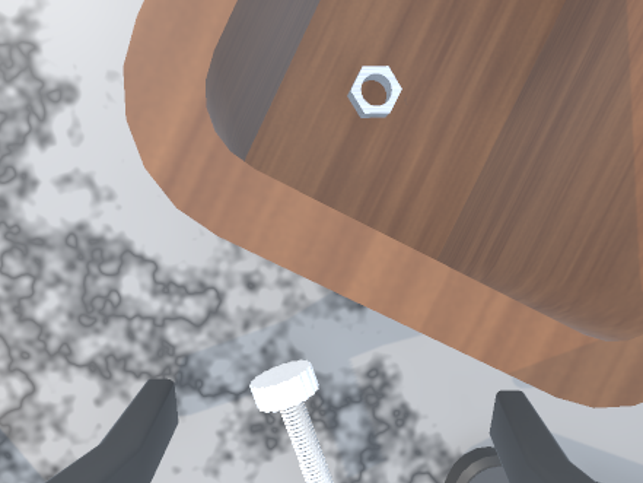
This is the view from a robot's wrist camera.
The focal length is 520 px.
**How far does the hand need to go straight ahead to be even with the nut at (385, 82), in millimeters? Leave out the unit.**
26

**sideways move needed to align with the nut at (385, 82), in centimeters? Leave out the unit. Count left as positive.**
-1.0

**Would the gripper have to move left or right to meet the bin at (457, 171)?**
right

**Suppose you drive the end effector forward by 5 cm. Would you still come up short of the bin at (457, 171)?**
No

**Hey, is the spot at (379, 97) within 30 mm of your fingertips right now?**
No

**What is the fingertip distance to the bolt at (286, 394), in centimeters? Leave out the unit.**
1.3

